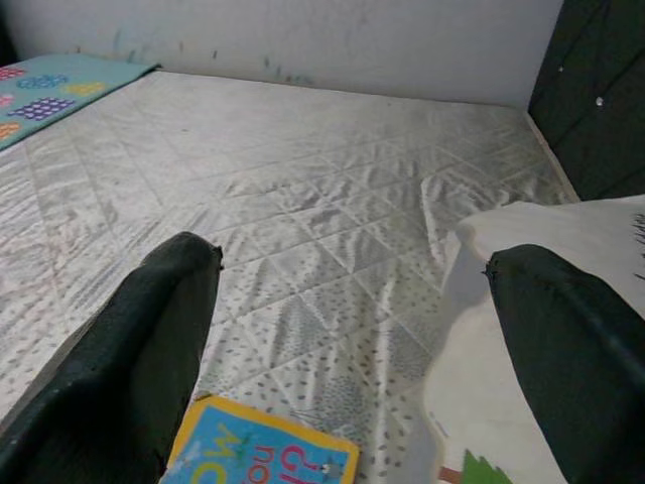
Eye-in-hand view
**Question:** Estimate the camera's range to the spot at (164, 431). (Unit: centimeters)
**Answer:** About 7.1 cm.

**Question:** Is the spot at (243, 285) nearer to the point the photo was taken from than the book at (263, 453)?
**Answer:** No

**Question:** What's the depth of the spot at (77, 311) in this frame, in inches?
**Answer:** 21.5 in or so.

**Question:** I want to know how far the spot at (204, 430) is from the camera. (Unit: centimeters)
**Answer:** The depth is 42.2 cm.

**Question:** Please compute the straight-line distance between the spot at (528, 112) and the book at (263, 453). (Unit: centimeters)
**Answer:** roughly 116.0 cm

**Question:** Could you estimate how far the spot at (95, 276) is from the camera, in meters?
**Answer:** The camera is 0.600 m from the spot at (95, 276).

